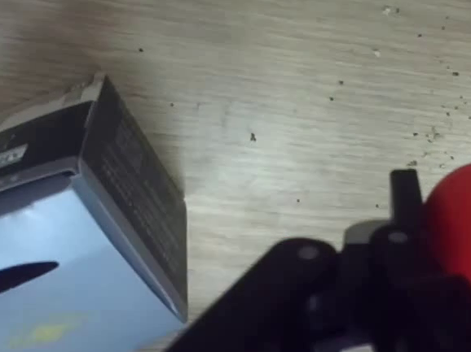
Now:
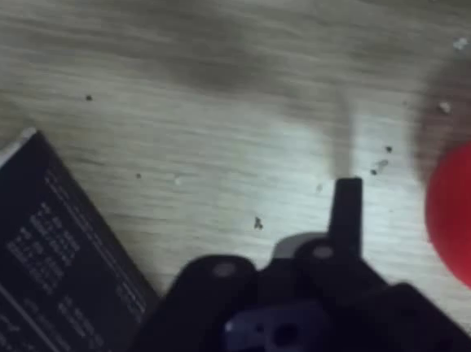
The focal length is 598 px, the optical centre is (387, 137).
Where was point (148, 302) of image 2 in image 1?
[177, 196]
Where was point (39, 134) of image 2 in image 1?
[106, 77]
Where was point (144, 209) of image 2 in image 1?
[173, 129]
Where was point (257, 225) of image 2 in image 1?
[252, 138]
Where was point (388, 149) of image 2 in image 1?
[340, 82]
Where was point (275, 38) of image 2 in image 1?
[267, 8]
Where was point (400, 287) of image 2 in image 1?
on the gripper
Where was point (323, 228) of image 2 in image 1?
[296, 140]
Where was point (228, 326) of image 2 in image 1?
on the gripper
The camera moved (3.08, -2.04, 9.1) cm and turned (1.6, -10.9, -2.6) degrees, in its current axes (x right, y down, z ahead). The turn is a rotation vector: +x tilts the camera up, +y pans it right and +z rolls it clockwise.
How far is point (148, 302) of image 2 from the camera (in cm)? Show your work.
Match in image 1: (177, 196)
Lens distortion: small
With the camera's turn undone = (177, 196) rotated by (-1.6, 10.9, 2.6) degrees = (295, 203)
Parallax in x = 295 - 148 = 147 px
Pixels from centre = 295 - 387 = -92 px
Depth = (focal length * move right - pixels from centre * move ahead) / parallax = (598 * 3.08 - (-92) * 9.1) / 147 = (1841.84 - (-837.2)) / 147 = 2679.04 / 147 = 18.2 cm
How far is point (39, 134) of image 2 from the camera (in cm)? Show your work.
Match in image 1: (106, 77)
Lens distortion: small
With the camera's turn undone = (106, 77) rotated by (-1.6, 10.9, 2.6) degrees = (238, 88)
Parallax in x = 238 - 39 = 199 px
Pixels from centre = 238 - 387 = -149 px
Depth = (focal length * move right - pixels from centre * move ahead) / parallax = (598 * 3.08 - (-149) * 9.1) / 199 = (1841.84 - (-1355.9)) / 199 = 3197.74 / 199 = 16.1 cm
